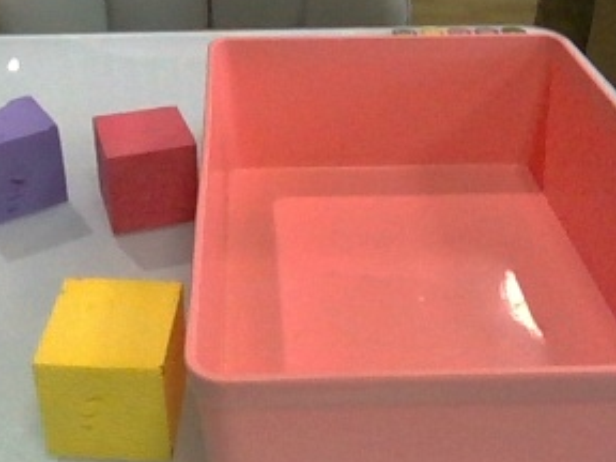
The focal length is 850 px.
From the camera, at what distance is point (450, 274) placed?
21.34 inches

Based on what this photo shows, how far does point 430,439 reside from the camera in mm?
347

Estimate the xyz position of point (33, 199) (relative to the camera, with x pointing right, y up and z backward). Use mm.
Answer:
(-189, 21, -573)

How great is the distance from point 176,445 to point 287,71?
27.3 cm

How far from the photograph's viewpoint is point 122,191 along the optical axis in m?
0.543

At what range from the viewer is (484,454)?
1.165 ft

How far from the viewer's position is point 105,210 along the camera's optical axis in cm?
59.1

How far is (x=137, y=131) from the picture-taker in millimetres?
550

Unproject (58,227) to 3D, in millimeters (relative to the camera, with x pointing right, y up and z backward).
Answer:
(-171, 2, -572)

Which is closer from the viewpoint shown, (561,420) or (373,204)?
(561,420)

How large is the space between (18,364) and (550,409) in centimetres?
28.0

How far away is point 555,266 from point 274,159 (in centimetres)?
20.7

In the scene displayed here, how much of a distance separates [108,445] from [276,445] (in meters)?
0.106

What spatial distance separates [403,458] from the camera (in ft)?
1.157

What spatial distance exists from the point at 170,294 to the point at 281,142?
8.95 inches

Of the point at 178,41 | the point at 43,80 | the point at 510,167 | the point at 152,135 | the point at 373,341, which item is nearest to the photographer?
the point at 373,341

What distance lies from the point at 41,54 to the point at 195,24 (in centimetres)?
26.0

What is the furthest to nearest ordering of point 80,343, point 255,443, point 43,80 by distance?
point 43,80, point 80,343, point 255,443

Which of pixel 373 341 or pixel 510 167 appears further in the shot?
pixel 510 167

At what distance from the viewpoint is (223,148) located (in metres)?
0.554

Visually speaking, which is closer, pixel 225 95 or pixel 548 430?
pixel 548 430

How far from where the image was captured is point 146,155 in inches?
20.90

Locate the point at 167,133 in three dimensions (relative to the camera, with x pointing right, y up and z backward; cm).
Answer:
(-9.2, 6.4, -54.9)
